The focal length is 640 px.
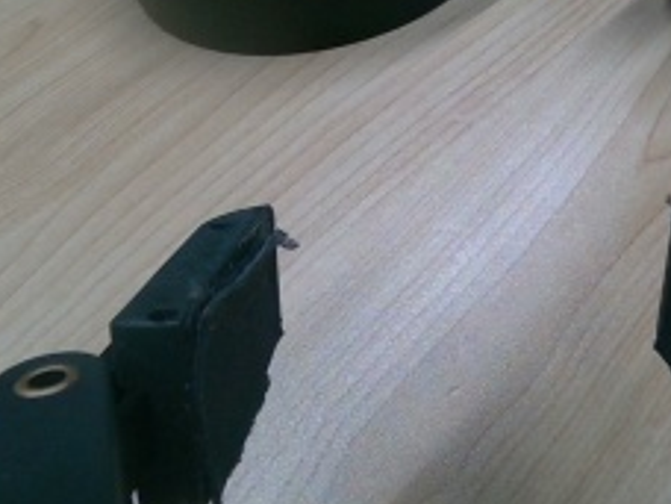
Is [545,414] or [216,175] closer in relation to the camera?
[545,414]

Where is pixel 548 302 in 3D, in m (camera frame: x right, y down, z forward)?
(0.051, 0.012, 0.149)

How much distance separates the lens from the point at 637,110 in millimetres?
175

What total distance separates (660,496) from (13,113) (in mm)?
224

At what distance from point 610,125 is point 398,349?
0.09 meters

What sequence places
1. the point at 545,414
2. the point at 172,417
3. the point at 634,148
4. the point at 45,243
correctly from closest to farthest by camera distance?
the point at 172,417 < the point at 545,414 < the point at 634,148 < the point at 45,243

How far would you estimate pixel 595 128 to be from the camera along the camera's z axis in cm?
17.4

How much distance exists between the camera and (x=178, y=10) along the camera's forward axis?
0.22 m

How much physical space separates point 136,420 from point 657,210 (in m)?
0.14

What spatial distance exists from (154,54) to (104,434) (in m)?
0.19

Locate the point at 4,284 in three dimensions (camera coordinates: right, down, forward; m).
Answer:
(-0.089, 0.008, 0.185)

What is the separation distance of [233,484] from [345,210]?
74 mm

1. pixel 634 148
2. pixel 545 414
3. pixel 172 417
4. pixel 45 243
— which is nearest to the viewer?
pixel 172 417

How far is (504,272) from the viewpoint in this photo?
0.15 meters

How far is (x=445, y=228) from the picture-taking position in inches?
6.54

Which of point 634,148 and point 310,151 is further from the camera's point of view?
point 310,151

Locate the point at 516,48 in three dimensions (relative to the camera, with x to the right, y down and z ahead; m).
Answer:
(0.059, -0.066, 0.199)

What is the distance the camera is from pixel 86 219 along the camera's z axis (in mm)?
193

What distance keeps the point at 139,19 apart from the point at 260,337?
0.627 feet

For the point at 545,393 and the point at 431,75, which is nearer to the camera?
the point at 545,393

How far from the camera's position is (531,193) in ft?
0.55

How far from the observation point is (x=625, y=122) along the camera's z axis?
17.3 centimetres

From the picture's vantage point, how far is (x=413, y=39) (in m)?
0.21
